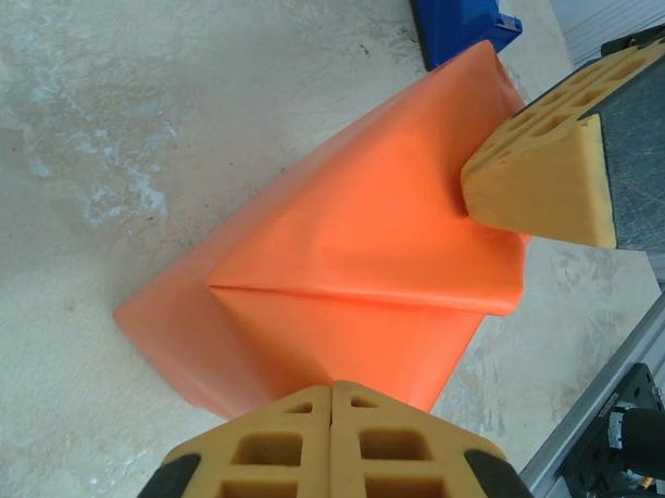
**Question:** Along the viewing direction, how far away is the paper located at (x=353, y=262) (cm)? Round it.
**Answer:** About 11 centimetres.

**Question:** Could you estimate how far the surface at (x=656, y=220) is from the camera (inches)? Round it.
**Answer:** About 4 inches.

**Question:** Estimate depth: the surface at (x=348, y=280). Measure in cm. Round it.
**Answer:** About 10 centimetres.

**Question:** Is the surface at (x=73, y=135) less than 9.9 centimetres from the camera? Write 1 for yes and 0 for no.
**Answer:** 0

